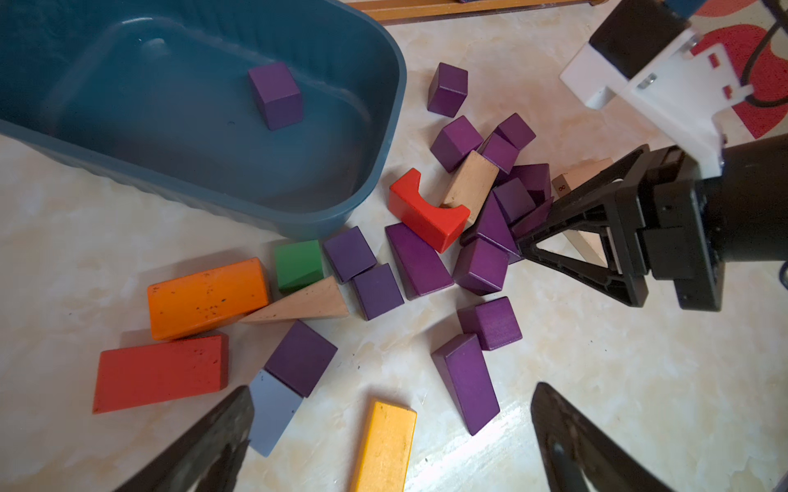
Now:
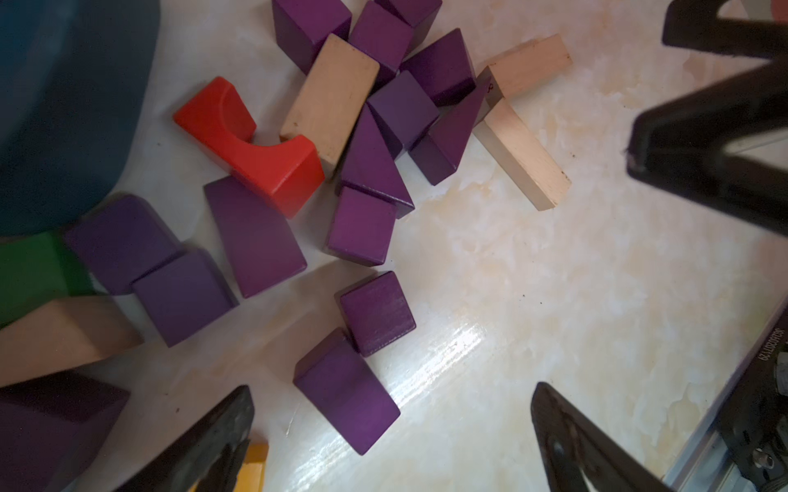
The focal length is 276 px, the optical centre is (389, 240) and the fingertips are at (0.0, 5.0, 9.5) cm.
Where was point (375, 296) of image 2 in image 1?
[496, 310]
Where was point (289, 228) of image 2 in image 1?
[439, 259]
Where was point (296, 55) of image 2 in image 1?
[444, 161]
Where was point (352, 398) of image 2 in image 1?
[474, 383]
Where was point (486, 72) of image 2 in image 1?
[560, 177]
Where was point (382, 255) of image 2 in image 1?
[501, 285]
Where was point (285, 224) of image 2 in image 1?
[437, 256]
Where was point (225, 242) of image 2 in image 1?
[397, 262]
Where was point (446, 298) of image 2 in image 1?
[532, 330]
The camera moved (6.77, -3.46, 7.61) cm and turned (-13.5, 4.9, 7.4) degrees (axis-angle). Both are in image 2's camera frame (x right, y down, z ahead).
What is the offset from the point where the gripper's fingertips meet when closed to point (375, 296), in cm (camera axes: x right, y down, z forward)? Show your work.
Match in image 1: (496, 310)
Lens distortion: small
With the camera's turn undone = (496, 310) rotated by (13.5, -4.9, -7.4) degrees = (471, 231)
Disparity in x = 471 - 375 = 96 px
Pixels from centre = 471 - 389 = 82 px
Depth = (focal length · move right - pixels from centre · move ahead) / disparity = (276 · 6.77 - 82 · 7.61) / 96 = (1868.52 - 624.02) / 96 = 1244.5 / 96 = 13.0 cm
Right of the camera = (x - centre x) · depth / focal length = (375 - 389) · 13.0 / 276 = -0.7 cm
Down from the camera = (y - centre y) · depth / focal length = (296 - 240) · 13.0 / 276 = 2.6 cm
Offset = (right, down, depth) - fingertips = (-0.7, 2.6, 13.0) - (0.0, 5.0, 9.5) = (-0.7, -2.4, 3.5) cm
Would closing now pinch that exact spot? no
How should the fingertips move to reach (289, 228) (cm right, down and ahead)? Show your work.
Match in image 1: (439, 259)
Lens distortion: small
With the camera's turn undone = (439, 259) rotated by (13.5, -4.9, -7.4) degrees = (413, 189)
Disparity in x = 413 - 289 = 124 px
Pixels from centre = 413 - 389 = 24 px
Depth = (focal length · move right - pixels from centre · move ahead) / disparity = (276 · 6.77 - 24 · 7.61) / 124 = (1868.52 - 182.64) / 124 = 1685.88 / 124 = 13.6 cm
Right of the camera = (x - centre x) · depth / focal length = (289 - 389) · 13.6 / 276 = -4.9 cm
Down from the camera = (y - centre y) · depth / focal length = (228 - 240) · 13.6 / 276 = -0.6 cm
Offset = (right, down, depth) - fingertips = (-4.9, -0.6, 13.6) - (0.0, 5.0, 9.5) = (-4.9, -5.6, 4.1) cm
Would closing now pinch that exact spot? no
